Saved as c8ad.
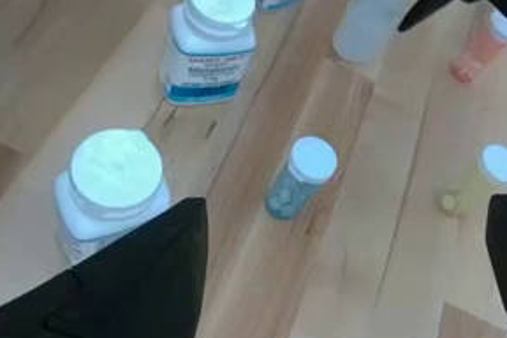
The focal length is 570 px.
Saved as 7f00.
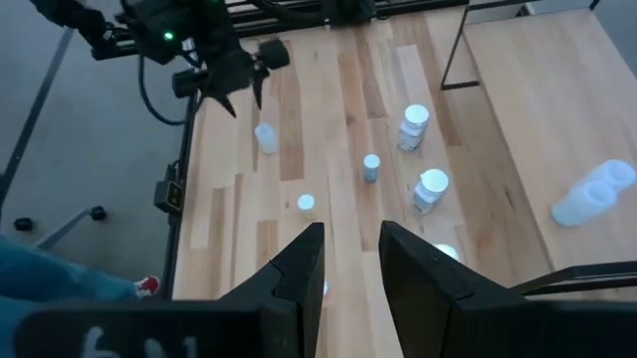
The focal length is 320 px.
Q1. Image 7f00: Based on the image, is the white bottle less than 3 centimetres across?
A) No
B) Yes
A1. A

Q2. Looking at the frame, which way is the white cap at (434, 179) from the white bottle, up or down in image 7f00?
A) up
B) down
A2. B

